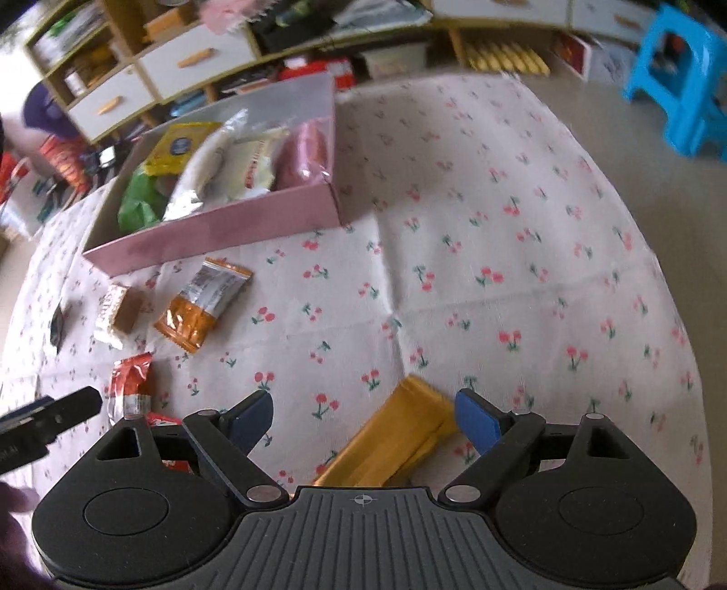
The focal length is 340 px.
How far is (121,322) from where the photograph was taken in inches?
8.96

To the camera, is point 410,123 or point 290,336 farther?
point 410,123

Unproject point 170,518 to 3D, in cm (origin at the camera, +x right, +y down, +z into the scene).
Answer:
(-3.4, 3.6, 4.4)

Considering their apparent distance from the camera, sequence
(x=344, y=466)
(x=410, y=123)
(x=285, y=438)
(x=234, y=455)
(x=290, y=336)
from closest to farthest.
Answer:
(x=234, y=455), (x=344, y=466), (x=285, y=438), (x=290, y=336), (x=410, y=123)

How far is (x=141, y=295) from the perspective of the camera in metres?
0.253

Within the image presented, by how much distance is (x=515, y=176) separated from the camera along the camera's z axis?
23.6cm

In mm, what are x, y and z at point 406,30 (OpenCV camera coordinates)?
(126, -848, 750)

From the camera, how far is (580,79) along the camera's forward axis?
82.2 cm

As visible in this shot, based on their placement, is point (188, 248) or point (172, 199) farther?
point (188, 248)

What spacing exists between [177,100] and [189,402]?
3.942 ft

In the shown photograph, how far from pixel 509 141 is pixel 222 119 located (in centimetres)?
31.1

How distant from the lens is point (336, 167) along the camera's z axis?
0.909 ft

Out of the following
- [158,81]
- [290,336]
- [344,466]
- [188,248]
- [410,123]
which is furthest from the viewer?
[158,81]

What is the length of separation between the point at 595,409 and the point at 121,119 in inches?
56.77

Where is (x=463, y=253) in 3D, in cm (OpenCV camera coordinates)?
(6.5, -3.9, 21.6)

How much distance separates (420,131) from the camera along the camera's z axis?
11.12 inches

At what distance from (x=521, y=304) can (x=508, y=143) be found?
0.519 ft

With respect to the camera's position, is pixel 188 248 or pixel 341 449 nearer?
pixel 341 449

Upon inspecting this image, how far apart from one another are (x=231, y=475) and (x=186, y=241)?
0.767 ft

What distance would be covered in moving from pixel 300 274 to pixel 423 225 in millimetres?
93

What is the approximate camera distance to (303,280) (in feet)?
0.753

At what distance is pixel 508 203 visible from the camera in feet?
0.744

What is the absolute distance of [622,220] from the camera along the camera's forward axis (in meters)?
0.190
